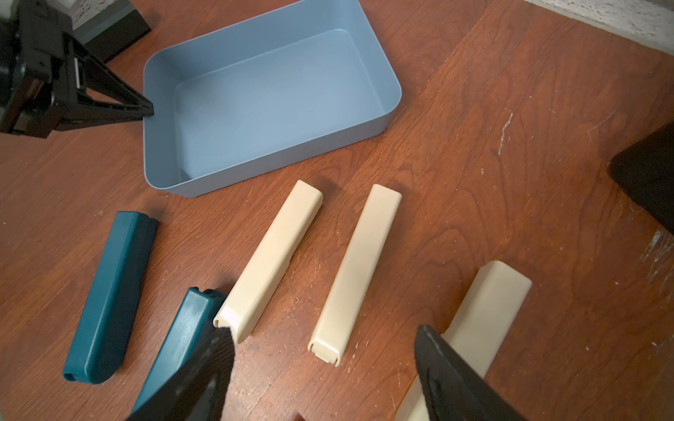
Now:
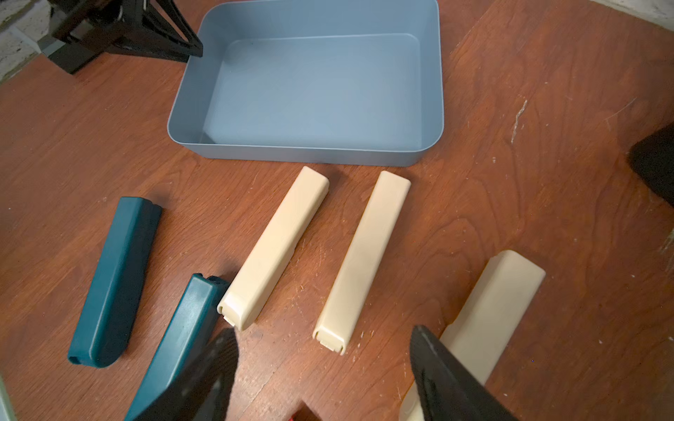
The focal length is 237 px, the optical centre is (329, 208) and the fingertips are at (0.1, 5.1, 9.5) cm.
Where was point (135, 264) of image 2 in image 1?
[132, 277]
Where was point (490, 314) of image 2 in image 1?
[481, 322]
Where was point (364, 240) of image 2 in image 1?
[357, 251]
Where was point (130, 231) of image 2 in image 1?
[126, 245]
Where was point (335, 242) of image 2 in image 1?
[329, 253]
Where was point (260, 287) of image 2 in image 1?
[256, 299]
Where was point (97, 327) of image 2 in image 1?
[92, 343]
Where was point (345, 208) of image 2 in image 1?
[339, 219]
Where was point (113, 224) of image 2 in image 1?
[109, 239]
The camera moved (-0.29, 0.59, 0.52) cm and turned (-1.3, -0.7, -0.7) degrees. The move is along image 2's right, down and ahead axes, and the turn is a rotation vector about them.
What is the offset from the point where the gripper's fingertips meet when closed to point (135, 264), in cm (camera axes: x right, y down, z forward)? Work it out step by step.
In image 1: (132, 277)
Lens distortion: small
With the camera's turn undone = (132, 277) rotated by (1.3, 0.7, 0.7) degrees = (137, 268)
Parallax in y = 268 − 264 = 4 px, too small to triangulate
Depth ≈ 23.0 cm
Right of the camera ≈ -18.8 cm
Down from the camera ≈ 5.0 cm
Offset = (right, down, depth) − fingertips = (-18.8, 5.0, 23.0) − (0.1, 5.1, 9.5) = (-18.9, -0.1, 13.5) cm
Between the fingers? no
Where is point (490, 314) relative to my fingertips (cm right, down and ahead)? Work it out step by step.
In image 1: (481, 322)
Lens distortion: small
With the camera's turn undone = (481, 322) rotated by (1.3, 0.7, 0.7) degrees = (482, 318)
Parallax in x = 482 − 490 = -8 px, too small to triangulate
Depth ≈ 16.3 cm
Right of the camera ≈ 11.2 cm
Down from the camera ≈ 6.8 cm
Offset = (right, down, depth) − fingertips = (11.2, 6.8, 16.3) − (0.1, 5.1, 9.5) = (11.1, 1.7, 6.8) cm
Between the fingers? no
